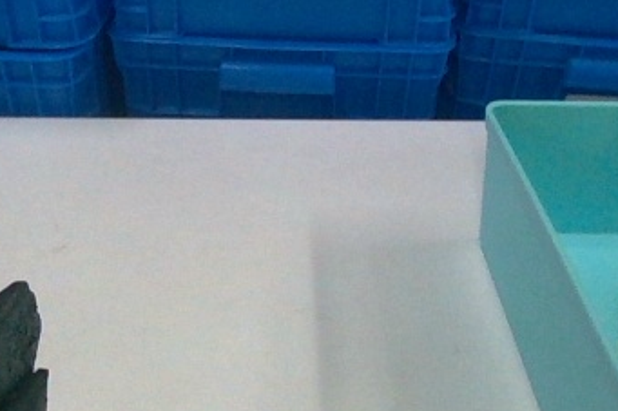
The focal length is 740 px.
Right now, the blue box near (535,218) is 28.6 centimeters from the gripper tips.
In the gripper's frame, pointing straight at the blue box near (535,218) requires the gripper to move down.
